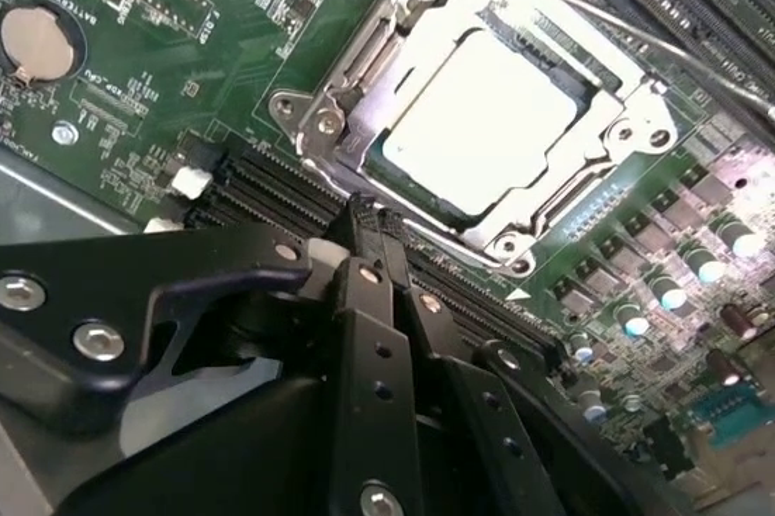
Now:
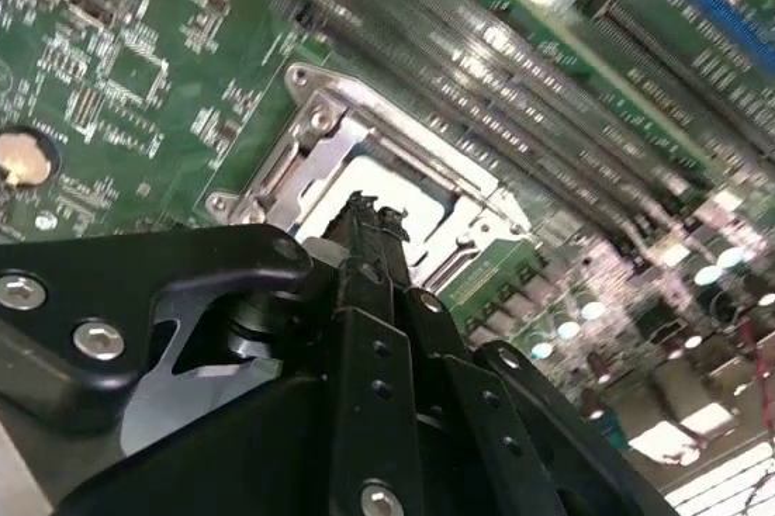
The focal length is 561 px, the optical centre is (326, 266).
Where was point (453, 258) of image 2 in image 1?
[578, 176]
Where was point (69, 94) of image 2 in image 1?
out of view
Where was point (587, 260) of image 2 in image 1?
[742, 181]
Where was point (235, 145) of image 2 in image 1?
[312, 24]
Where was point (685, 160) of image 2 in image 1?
out of view
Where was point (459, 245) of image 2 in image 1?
[586, 160]
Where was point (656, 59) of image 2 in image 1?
out of view
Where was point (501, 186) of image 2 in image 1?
[650, 78]
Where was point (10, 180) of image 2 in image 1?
[21, 75]
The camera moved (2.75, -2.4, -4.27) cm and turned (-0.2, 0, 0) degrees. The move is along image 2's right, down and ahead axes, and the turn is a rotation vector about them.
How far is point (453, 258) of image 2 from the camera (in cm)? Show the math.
In image 1: (578, 176)
Lens distortion: small
Corrected for the turn = (578, 176) rotated by (0.2, 0, 0) degrees = (578, 174)
Disparity in x = 578 - 453 = 125 px
Pixels from centre = 578 - 326 = 252 px
Depth = (focal length × move right - pixels from centre × move ahead) / disparity = (561 × 2.75 - 252 × (-4.27)) / 125 = (1542.75 - (-1076.04)) / 125 = 2618.79 / 125 = 21.0 cm
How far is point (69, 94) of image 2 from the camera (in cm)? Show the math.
In image 1: out of view, so can't triangulate
Estimated depth ≈ 18.6 cm
